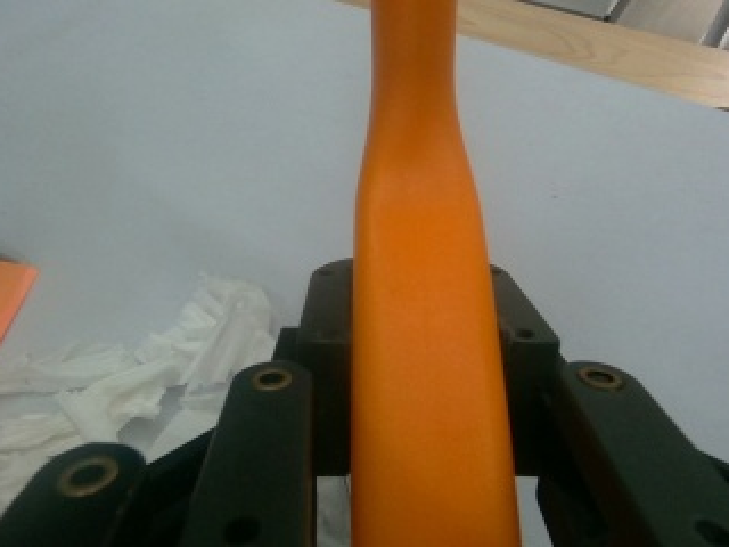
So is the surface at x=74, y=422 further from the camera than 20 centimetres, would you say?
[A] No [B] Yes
A
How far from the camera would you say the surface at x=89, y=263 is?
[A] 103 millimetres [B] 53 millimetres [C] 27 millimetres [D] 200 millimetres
D
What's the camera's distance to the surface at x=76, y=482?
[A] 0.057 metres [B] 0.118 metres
A
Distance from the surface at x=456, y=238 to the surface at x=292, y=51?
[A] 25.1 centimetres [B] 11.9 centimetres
A
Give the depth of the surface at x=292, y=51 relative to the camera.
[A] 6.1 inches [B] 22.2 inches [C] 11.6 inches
C
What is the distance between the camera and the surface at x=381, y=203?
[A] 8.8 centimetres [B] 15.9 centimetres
A
